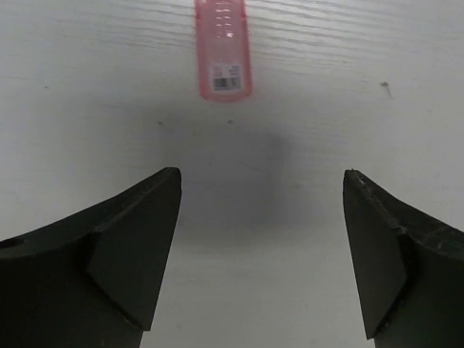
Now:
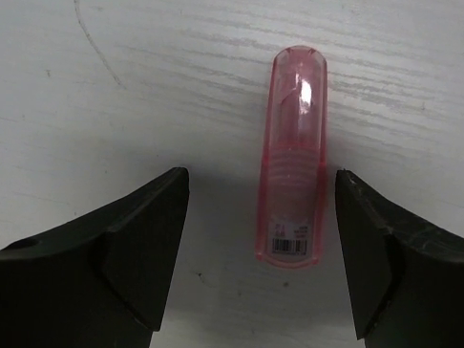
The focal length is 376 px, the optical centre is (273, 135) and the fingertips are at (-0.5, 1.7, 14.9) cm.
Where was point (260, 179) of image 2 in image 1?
[196, 34]
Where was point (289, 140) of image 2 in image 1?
out of view
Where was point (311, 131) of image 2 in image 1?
out of view
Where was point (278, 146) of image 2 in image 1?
[207, 6]
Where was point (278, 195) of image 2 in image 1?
[212, 44]
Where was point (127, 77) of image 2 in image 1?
out of view
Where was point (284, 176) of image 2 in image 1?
[215, 28]
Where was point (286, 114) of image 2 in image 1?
out of view
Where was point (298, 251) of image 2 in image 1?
[234, 86]
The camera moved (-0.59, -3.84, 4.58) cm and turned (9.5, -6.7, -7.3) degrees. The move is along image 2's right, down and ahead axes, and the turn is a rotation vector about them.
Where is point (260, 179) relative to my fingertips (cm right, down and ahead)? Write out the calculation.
Same point in image 1: (196, 34)
Lens distortion: small
Corrected for the turn = (196, 34) rotated by (-9.5, 6.7, 7.3) degrees = (251, 94)
Shift in y = 94 - 179 = -85 px
Pixels from centre = 94 - 135 = -41 px
Depth = (focal length × move down - pixels from centre × move ahead) / shift = (376 × (-3.84) - (-41) × 4.58) / (-85) = (-1443.84 - (-187.78)) / (-85) = -1256.06 / (-85) = 14.8 cm
Right of the camera = (x - centre x) × depth / focal length = (260 - 273) × 14.8 / 376 = -0.5 cm
Down from the camera = (y - centre y) × depth / focal length = (179 - 135) × 14.8 / 376 = 1.7 cm
From the fingertips = (right, down, depth) - fingertips = (-0.5, 1.7, 14.8) - (-0.5, 1.7, 14.9) = (0.0, 0.0, -0.1) cm
Would the fingertips close on that exact spot? yes
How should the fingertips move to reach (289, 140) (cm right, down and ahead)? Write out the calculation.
Same point in image 1: out of view, so can't triangulate
Estimated depth ≈ 14.4 cm
Right of the camera = (x - centre x) × depth / focal length = (289 - 273) × 14.4 / 376 = 0.6 cm
Down from the camera = (y - centre y) × depth / focal length = (140 - 135) × 14.4 / 376 = 0.2 cm
From the fingertips = (right, down, depth) - fingertips = (0.6, 0.2, 14.4) - (-0.5, 1.7, 14.9) = (1.1, -1.5, -0.5) cm
Would the fingertips close on that exact spot? maybe
